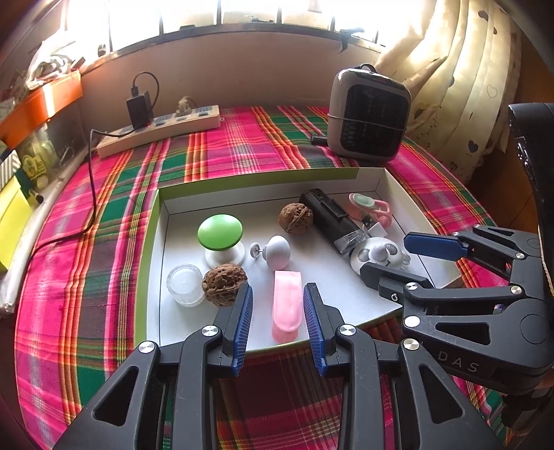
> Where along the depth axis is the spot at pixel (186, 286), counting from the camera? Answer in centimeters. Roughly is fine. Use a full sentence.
The depth of the spot at pixel (186, 286) is 13 cm.
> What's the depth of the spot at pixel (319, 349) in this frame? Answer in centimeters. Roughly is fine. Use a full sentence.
The spot at pixel (319, 349) has a depth from the camera of 7 cm.
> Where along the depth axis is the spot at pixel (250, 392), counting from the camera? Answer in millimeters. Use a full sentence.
The spot at pixel (250, 392) appears at a camera distance of 108 mm.
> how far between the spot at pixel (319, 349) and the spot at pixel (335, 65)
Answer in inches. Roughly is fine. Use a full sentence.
The segment joining the spot at pixel (319, 349) and the spot at pixel (335, 65) has a length of 23 in.
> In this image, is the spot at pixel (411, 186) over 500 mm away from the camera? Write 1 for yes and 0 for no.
0
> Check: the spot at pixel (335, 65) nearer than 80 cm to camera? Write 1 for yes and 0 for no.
1
